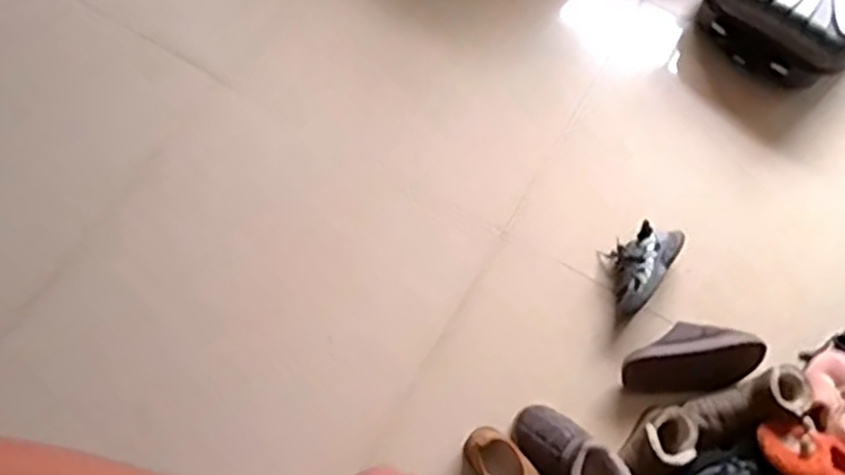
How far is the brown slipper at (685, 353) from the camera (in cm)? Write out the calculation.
Opposite edges: (625, 357), (764, 357)
Real size parallel to the image plane: about 29.0 cm
Size in pixels = 764 - 625 = 139 px
Focal length: about 700 px
Distance = focal length * real size / size in pixels = 700 * 29.0 / 139 = 146.0 cm
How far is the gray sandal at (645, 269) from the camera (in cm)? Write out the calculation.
Opposite edges: (681, 230), (618, 318)
Real size parallel to the image plane: about 24.0 cm
Size in pixels = sqrt((681 - 618)^2 + (318 - 230)^2) = 108 px
Distance = focal length * real size / size in pixels = 700 * 24.0 / 108 = 155.6 cm
